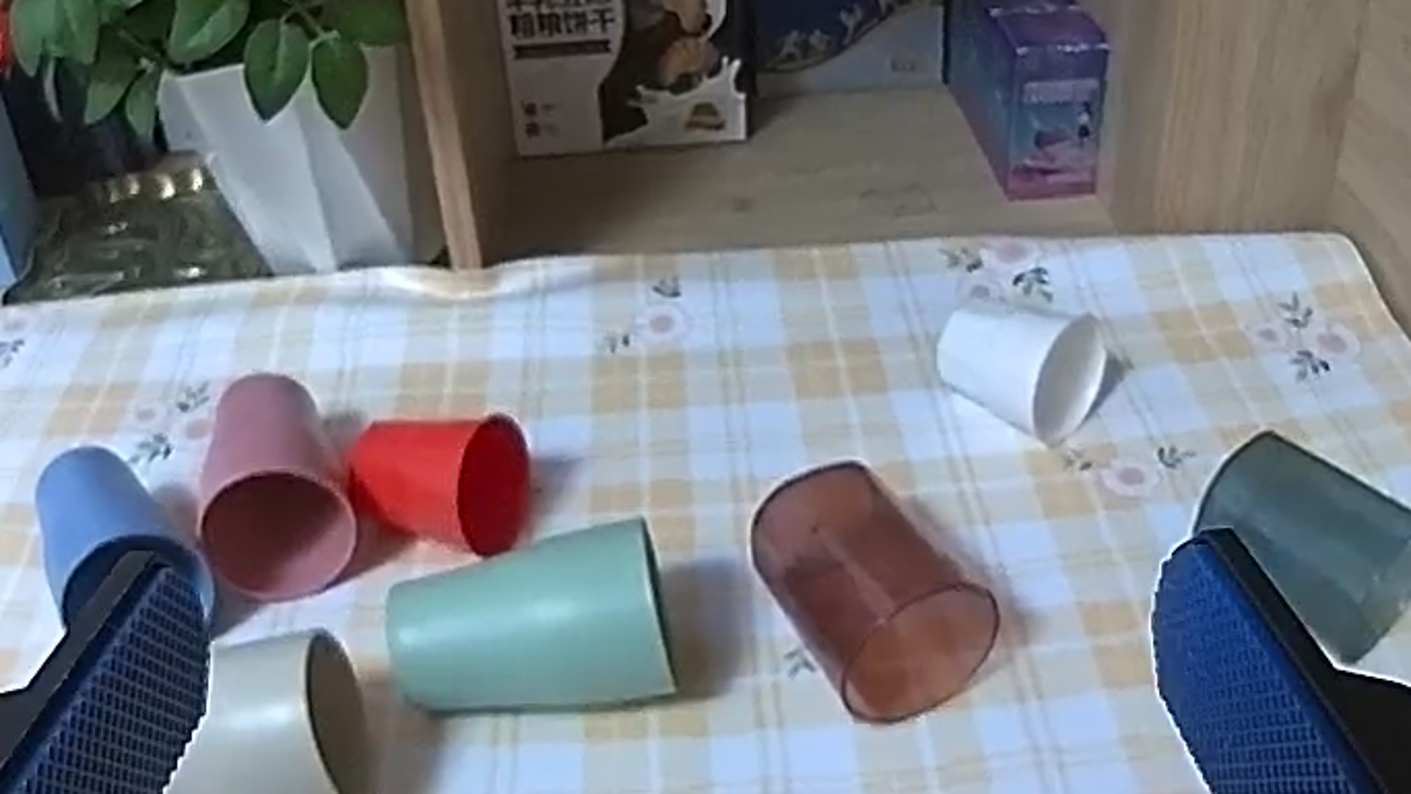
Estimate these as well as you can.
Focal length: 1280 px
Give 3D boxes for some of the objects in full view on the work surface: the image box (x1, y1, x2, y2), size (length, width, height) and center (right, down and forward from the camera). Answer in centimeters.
brown transparent cup: [751, 462, 1000, 724], [8.9, 6.9, 6.7], [6.3, 8.1, 50.7] cm
green cup: [384, 520, 675, 714], [10.8, 4.3, 7.2], [-6.8, 9.7, 49.3] cm

